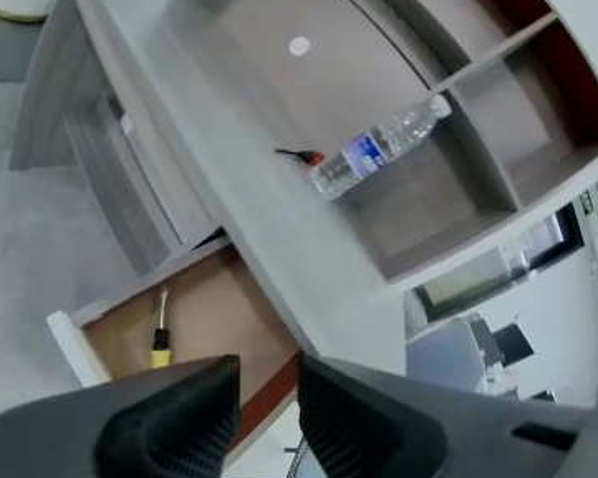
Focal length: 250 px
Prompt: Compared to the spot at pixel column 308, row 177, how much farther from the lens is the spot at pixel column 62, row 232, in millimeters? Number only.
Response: 216

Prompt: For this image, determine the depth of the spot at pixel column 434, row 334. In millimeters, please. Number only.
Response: 598

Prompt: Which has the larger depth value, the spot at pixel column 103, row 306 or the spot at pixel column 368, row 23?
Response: spot at pixel column 368, row 23

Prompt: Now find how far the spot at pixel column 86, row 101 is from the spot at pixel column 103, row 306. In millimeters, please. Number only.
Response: 760

